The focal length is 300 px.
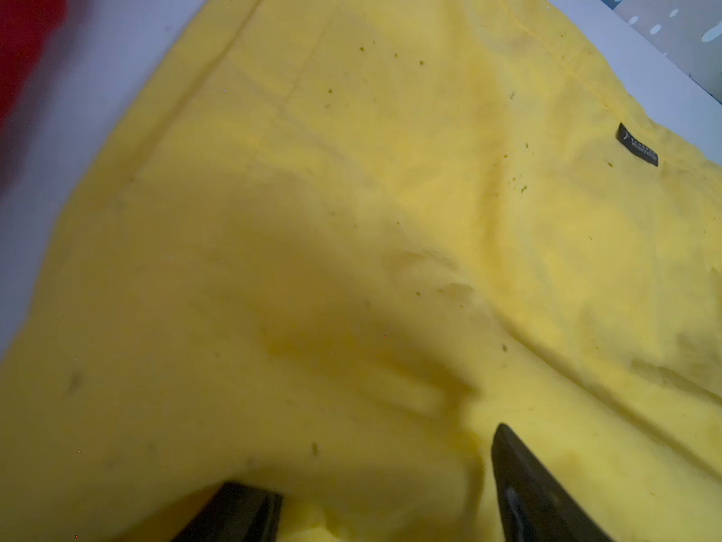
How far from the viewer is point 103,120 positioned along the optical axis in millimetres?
101

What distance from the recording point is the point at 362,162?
118 millimetres

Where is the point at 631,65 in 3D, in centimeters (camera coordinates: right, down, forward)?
(23.2, -16.4, 23.6)

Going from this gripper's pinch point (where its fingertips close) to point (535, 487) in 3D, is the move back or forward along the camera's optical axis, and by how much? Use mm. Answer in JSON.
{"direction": "back", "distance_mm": 28}

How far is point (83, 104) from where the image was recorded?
0.329 feet

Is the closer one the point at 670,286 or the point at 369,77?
the point at 369,77

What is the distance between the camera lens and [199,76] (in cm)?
10.7

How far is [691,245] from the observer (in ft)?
0.623

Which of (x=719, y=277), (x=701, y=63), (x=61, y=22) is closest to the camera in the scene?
(x=61, y=22)

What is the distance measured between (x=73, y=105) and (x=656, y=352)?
267mm

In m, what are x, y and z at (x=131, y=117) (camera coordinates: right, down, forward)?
(-0.070, -0.044, 0.100)

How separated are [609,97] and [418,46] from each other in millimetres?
151

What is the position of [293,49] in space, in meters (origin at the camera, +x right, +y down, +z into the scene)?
(-0.025, -0.078, 0.116)

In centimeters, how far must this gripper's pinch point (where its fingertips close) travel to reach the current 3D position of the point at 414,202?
8.1

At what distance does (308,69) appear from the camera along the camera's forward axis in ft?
0.383

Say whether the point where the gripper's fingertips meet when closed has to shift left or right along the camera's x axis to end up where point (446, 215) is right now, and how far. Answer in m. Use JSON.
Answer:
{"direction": "right", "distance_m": 0.029}

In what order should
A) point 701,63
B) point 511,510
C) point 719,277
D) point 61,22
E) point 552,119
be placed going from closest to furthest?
point 511,510
point 61,22
point 552,119
point 719,277
point 701,63

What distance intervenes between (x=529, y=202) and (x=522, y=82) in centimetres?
6.5

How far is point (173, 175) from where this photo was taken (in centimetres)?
9.9

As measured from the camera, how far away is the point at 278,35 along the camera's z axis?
11.5cm

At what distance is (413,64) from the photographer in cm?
13.3

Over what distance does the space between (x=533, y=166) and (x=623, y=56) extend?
0.202 metres

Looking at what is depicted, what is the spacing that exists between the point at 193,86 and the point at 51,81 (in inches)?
1.47

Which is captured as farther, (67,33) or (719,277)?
(719,277)

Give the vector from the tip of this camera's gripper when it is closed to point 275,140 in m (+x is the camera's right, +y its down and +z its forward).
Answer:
(-0.037, -0.091, 0.012)

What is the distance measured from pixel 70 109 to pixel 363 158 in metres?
0.090

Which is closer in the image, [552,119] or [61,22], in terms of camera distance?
[61,22]
